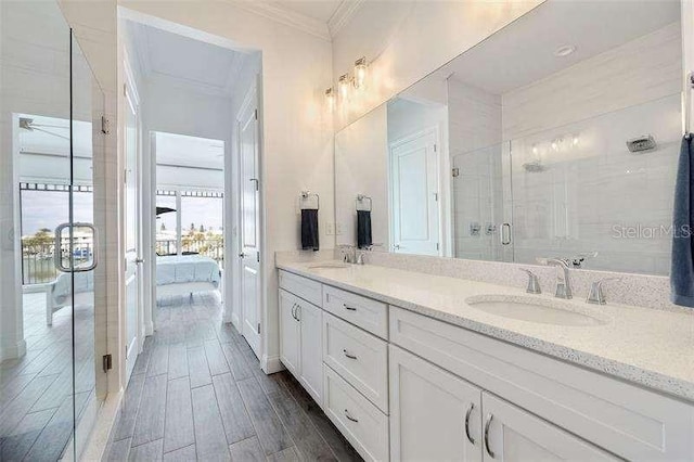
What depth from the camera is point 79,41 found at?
1.88 m

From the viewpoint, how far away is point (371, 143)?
2422 millimetres

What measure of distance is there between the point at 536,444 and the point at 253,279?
8.16ft

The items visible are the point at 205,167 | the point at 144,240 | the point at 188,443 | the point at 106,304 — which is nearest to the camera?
the point at 188,443

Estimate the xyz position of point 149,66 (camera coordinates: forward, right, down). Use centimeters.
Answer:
(323, -210, -174)

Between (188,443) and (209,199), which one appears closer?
(188,443)

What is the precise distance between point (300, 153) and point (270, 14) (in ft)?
3.73

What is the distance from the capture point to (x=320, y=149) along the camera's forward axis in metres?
2.73

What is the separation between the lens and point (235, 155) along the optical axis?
11.7 ft

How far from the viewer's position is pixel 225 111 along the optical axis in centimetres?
379

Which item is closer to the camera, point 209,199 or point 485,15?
point 485,15

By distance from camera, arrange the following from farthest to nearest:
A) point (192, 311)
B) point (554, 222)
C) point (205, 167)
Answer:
point (205, 167) → point (192, 311) → point (554, 222)

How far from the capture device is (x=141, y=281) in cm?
296

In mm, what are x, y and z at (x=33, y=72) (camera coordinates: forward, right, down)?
(1427, -1471, -744)

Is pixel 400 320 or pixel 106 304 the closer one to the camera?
pixel 400 320

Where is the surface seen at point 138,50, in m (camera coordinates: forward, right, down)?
(2.88, -1.98, -1.71)

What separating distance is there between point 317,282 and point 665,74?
1.68 meters

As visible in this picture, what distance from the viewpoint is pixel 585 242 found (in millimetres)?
1172

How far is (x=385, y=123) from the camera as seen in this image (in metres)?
2.25

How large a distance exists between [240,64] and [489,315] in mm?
3372

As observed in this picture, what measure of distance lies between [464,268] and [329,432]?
1.18 m

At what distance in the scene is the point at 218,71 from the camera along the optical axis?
3.40m

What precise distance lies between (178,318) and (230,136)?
2486 millimetres
